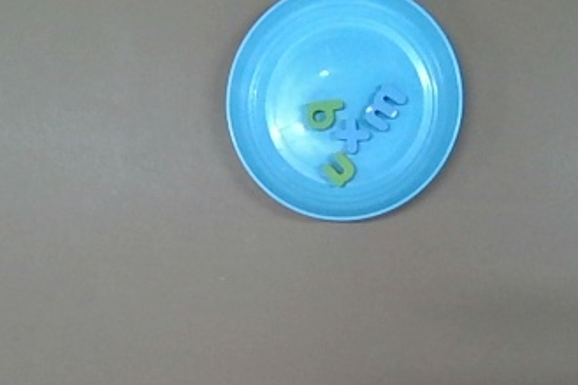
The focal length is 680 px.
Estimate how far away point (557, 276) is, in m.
0.606
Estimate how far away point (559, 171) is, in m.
0.595
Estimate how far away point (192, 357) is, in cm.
63.8
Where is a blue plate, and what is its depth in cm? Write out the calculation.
Position in the image: (345, 88)
Edges: (260, 185), (429, 15)
Span in the image = √((429 − 260)² + (185 − 15)²) = 240 px
Physical span ≈ 19.9 cm
Distance = focal length × physical span / span in the image = 680 × 19.9 / 240 = 56.4 cm
